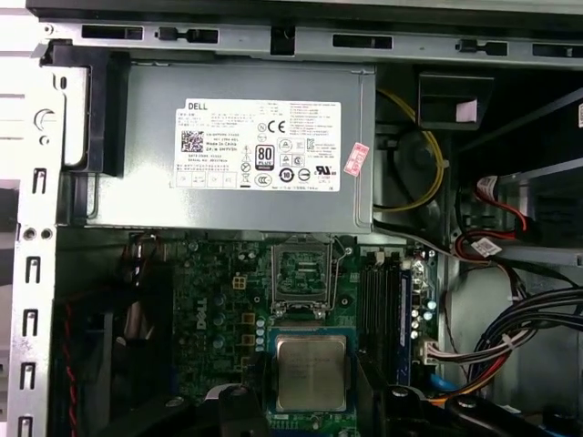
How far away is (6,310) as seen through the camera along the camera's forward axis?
0.312 metres

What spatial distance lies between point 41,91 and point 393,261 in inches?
10.15

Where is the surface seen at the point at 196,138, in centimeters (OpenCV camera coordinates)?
(-4.5, -3.9, 16.8)

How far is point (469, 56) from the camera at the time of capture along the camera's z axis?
163 millimetres

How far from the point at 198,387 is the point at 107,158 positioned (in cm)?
22.3

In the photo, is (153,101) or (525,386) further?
(525,386)

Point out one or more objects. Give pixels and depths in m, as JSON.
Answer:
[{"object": "dark metal-framed socket", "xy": [302, 274], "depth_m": 0.310}, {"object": "grey power-supply box", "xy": [247, 137], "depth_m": 0.169}, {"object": "cpu", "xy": [311, 371], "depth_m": 0.151}]

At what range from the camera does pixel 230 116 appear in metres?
0.169

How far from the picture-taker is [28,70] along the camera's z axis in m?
0.154

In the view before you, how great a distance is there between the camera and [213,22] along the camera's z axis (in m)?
0.159

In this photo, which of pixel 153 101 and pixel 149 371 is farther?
pixel 149 371

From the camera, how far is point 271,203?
0.168 m

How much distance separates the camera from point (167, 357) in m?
0.253

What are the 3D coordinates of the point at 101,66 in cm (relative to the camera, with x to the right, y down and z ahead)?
(-8.4, -6.9, 15.8)

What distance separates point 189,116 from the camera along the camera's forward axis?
0.168m

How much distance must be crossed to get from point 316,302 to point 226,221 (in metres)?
0.161

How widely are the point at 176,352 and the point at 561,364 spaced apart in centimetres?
34.5

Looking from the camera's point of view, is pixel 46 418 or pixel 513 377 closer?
pixel 46 418
